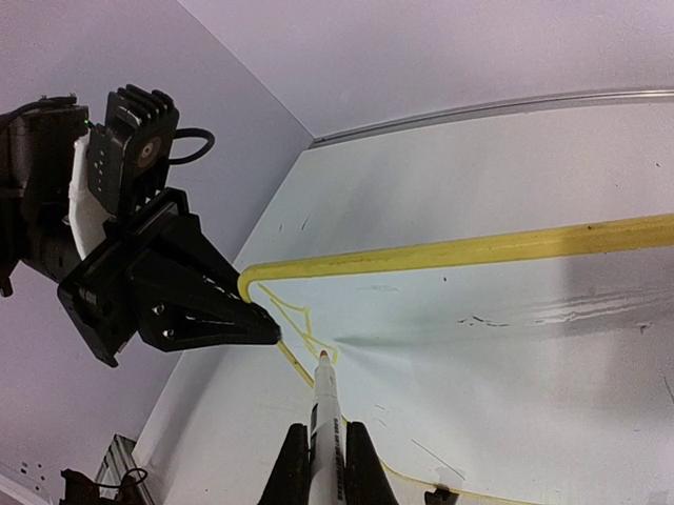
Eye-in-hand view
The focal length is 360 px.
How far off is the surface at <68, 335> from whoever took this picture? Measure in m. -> 0.483 meters.
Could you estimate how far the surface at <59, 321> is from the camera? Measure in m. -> 0.472 meters.
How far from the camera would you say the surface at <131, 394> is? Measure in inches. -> 21.8 inches.
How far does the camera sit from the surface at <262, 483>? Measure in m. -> 0.340 meters.
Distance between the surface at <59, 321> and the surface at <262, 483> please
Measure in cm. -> 41.4 centimeters.
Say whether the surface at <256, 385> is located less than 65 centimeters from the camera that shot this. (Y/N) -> Y.
